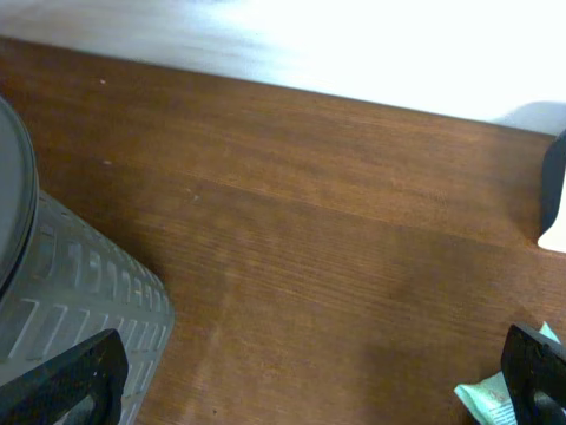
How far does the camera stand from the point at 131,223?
1.500ft

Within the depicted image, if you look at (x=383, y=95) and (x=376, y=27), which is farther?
(x=383, y=95)

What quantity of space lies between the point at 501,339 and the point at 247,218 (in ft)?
0.96

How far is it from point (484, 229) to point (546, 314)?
0.337 ft

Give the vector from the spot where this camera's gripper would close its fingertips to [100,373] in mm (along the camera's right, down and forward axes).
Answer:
(-48, 2, -7)

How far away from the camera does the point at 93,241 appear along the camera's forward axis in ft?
0.82

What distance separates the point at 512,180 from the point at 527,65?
12.5 centimetres

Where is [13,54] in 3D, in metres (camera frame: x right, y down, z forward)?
(-0.382, -0.225, 0.579)

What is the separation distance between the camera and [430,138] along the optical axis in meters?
0.44

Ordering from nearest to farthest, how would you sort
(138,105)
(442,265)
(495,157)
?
(442,265) < (495,157) < (138,105)

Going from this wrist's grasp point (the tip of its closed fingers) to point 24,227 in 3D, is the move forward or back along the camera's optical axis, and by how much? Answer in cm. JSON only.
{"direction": "forward", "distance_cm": 6.4}

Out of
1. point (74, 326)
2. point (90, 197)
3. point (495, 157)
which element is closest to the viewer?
point (74, 326)

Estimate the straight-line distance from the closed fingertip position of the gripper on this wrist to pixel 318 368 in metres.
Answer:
0.30

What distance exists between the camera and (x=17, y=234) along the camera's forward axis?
0.511 ft

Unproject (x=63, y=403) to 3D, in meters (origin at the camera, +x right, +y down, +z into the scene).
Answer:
(-0.042, 0.036, 0.076)

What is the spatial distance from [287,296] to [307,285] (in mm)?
24

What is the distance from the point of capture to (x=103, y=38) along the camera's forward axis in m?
0.52

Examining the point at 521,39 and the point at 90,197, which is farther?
the point at 90,197

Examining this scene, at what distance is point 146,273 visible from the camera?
1.158 ft

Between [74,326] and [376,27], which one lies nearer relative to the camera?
[74,326]

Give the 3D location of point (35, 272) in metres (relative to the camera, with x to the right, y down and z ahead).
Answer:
(-0.113, 0.028, 0.186)

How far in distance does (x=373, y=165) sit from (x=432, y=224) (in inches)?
3.76

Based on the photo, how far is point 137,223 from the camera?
45.6cm

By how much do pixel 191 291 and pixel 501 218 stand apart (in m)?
0.34

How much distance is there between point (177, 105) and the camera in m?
0.51

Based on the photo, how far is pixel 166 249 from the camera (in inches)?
17.32

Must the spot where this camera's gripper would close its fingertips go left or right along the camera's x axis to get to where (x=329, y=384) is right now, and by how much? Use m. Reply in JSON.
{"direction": "right", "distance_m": 0.038}
